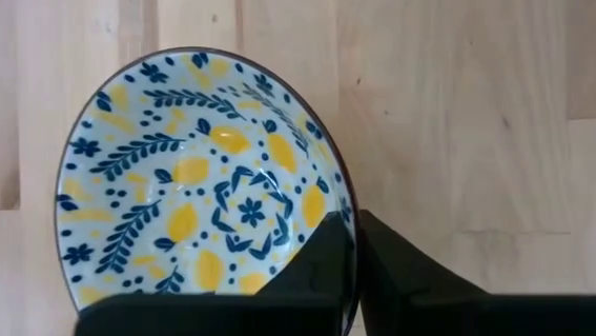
Input: Where along the depth axis is point (x=264, y=271), counting from the camera in centimeters? Roughly is fine. Answer in a sentence.
Output: Looking through the camera, point (x=264, y=271) is about 14 centimetres away.
Input: I want to know how far the bowl at (x=292, y=194) is from the camera. Give it in centimeters. Roughly is fine. Answer in a sentence.
Output: The bowl at (x=292, y=194) has a depth from the camera of 13 centimetres.
Input: Is point (x=394, y=179) less than 8 centimetres out from the lens? Return a boolean.
Output: False
Input: Okay, point (x=478, y=160) versus point (x=391, y=334): which one's closer to the camera? Answer in a sentence.
Output: When point (x=478, y=160) and point (x=391, y=334) are compared by distance to the camera, the closer is point (x=391, y=334).
Input: What's the distance from my viewpoint to point (x=451, y=151) in centimeters? Roughly is fine. Answer in a sentence.
Output: Looking through the camera, point (x=451, y=151) is about 14 centimetres away.
Input: How far back from the lens is point (x=371, y=252) in centimeters? Roughly is fine. Answer in a sentence.
Output: In camera coordinates, point (x=371, y=252) has a depth of 8 centimetres.
Input: Need depth of point (x=163, y=123) from the camera. Give it in centimeters. Roughly is fine. Answer in a sentence.
Output: The z-distance from the camera to point (x=163, y=123) is 13 centimetres.
